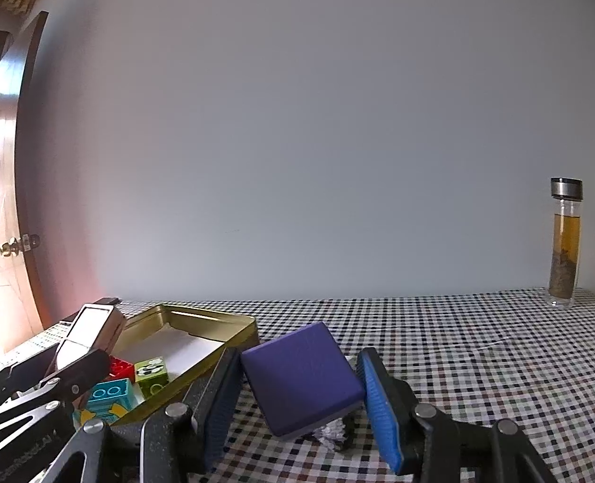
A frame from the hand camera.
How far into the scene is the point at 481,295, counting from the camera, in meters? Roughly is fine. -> The depth is 0.43 meters.
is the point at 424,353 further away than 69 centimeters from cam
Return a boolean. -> false
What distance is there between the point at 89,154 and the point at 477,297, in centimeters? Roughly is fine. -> ~95 centimeters
